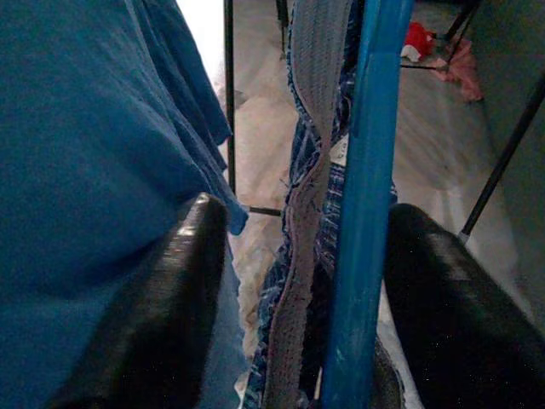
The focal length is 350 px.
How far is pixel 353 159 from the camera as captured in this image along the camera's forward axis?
0.270 feet

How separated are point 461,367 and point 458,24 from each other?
1294 mm

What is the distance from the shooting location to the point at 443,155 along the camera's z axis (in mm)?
961

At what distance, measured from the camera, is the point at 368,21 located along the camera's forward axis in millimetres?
87

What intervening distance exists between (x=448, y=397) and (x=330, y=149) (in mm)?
60

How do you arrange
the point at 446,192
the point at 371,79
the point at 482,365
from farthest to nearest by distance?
the point at 446,192, the point at 371,79, the point at 482,365

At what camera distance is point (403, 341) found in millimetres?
86

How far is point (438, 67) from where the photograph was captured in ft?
3.631

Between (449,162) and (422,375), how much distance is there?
99.9 centimetres

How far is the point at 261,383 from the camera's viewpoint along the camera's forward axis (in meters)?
0.093

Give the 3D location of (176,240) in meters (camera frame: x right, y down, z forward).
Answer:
(-0.020, 0.008, 0.074)

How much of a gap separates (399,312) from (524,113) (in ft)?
2.454

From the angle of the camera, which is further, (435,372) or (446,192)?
(446,192)

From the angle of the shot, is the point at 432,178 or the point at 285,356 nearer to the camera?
the point at 285,356

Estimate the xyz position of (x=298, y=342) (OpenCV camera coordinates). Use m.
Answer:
(0.007, 0.036, 0.088)

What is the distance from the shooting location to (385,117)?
0.273 feet

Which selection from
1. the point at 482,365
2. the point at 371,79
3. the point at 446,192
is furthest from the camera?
the point at 446,192

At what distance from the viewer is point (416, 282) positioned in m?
0.080

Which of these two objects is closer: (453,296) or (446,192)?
(453,296)

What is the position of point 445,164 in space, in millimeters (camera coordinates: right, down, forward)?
(481, -104, 947)

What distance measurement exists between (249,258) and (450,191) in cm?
55.6

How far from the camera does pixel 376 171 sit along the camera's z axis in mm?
80

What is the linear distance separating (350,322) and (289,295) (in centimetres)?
1.6
